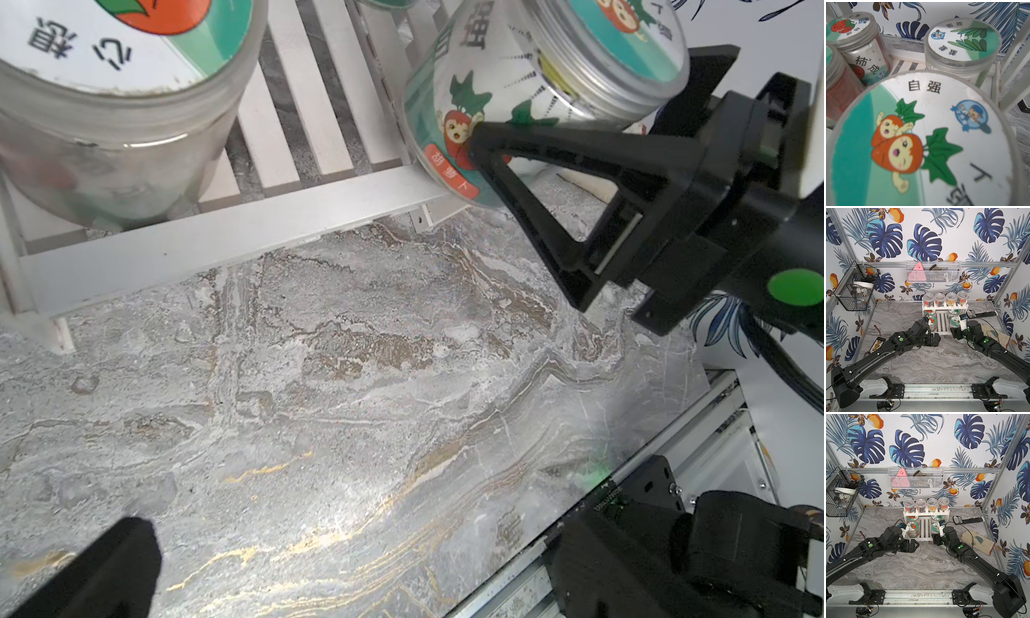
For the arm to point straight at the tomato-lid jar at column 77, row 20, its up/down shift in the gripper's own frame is 9.4 cm up.
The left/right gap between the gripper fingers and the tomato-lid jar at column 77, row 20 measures 6.4 cm left.
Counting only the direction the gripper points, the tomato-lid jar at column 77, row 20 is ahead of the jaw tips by 5.4 cm.
